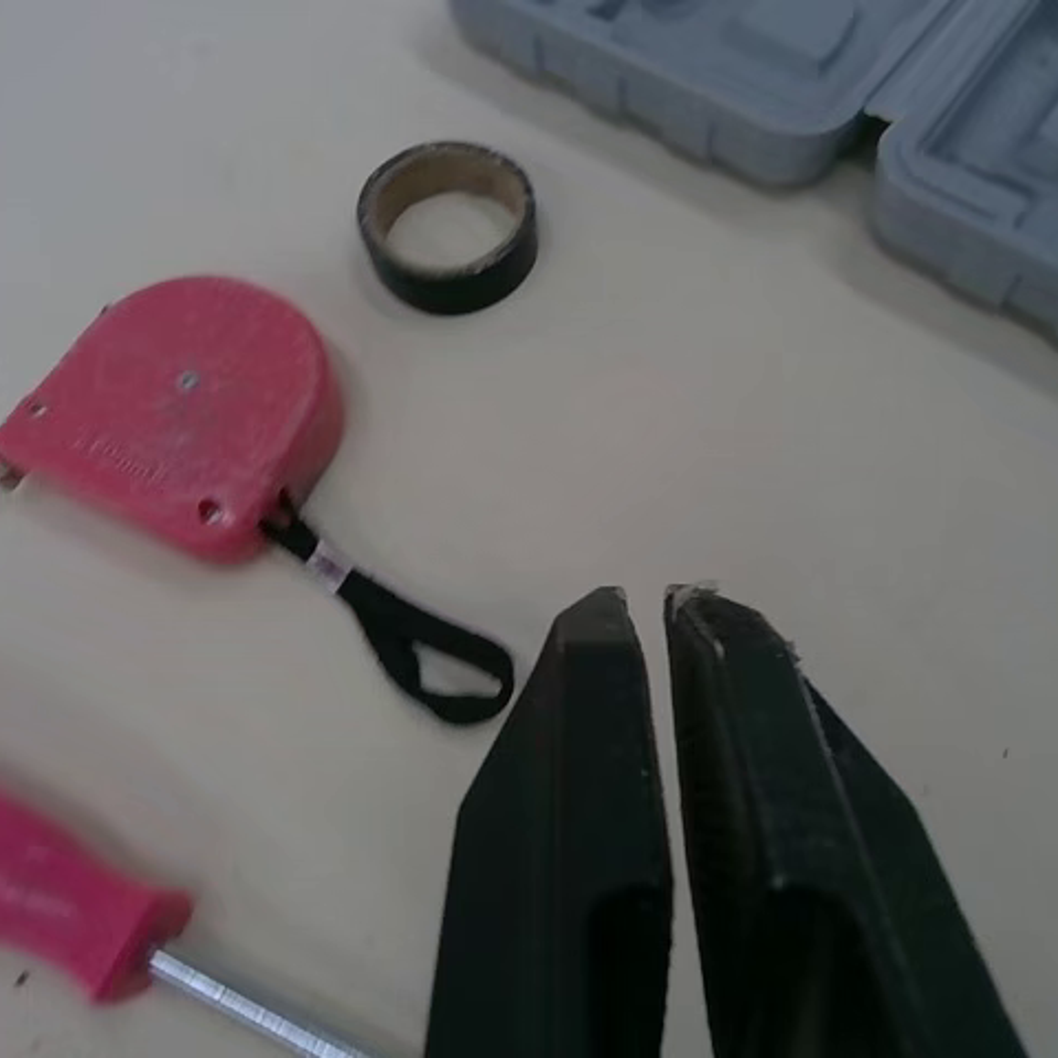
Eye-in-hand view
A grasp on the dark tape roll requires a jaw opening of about 0.042 m.
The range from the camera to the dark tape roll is 0.222 m.
